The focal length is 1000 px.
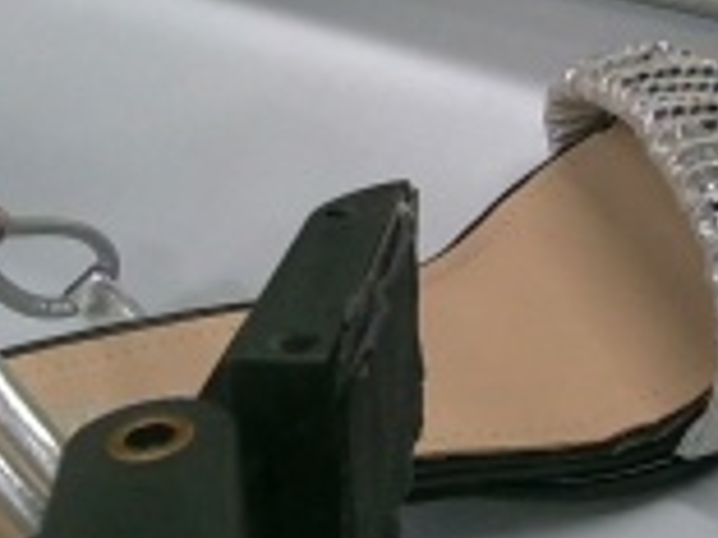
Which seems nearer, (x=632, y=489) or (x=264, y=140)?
(x=632, y=489)

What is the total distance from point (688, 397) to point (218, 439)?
0.127m

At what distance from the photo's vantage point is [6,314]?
281 mm

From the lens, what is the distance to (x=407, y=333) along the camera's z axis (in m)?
0.089

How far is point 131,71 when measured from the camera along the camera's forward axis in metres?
0.347

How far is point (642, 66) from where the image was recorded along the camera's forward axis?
199 mm

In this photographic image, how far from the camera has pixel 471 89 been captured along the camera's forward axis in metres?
0.286

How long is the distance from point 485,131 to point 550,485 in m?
0.118

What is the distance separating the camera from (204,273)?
268 millimetres

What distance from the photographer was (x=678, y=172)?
0.169 m

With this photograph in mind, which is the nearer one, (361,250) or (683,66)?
(361,250)

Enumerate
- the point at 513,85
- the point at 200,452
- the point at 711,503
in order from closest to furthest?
the point at 200,452
the point at 711,503
the point at 513,85

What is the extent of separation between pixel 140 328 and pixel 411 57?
0.473ft

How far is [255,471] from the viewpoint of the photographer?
76mm

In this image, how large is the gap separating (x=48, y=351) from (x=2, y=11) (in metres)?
0.249

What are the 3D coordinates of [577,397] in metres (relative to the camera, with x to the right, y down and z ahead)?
(0.041, 0.024, 0.185)

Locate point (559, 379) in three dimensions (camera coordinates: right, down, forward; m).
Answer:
(0.038, 0.021, 0.188)

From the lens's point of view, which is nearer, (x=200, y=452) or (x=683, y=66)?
(x=200, y=452)

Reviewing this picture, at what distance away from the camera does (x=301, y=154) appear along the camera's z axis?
290 millimetres

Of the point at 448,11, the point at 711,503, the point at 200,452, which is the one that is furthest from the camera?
the point at 448,11

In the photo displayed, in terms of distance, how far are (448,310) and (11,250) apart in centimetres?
14.8

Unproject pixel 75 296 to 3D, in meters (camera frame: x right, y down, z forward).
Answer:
(-0.063, 0.006, 0.247)
